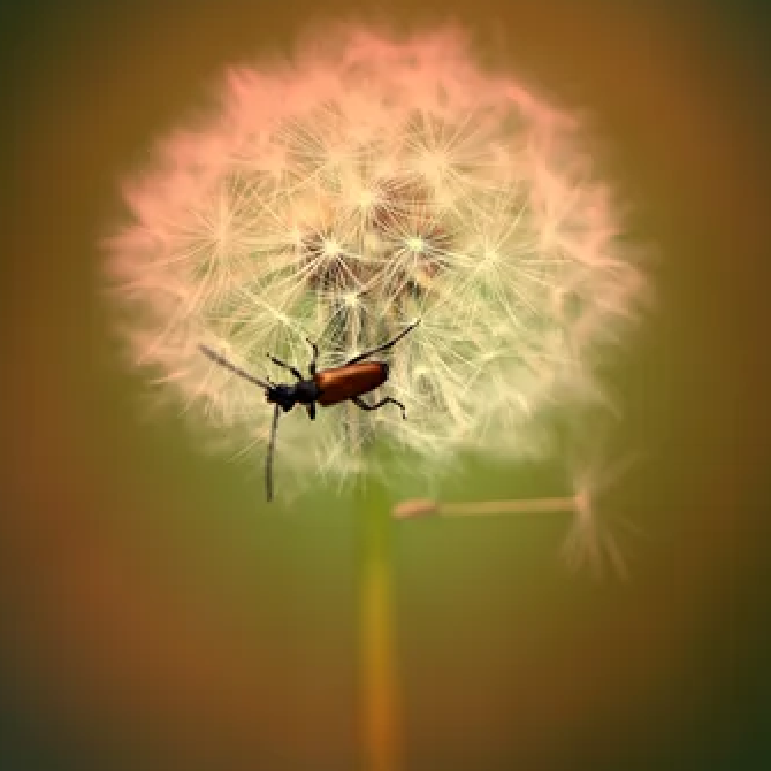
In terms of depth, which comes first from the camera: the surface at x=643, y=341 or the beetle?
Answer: The beetle
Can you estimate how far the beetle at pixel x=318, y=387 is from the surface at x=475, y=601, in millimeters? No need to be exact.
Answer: 33 mm
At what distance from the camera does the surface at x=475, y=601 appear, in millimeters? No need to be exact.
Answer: 142 mm
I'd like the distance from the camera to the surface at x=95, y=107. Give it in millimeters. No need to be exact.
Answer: 141 mm
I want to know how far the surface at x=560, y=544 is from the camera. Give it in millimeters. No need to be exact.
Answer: 143 mm
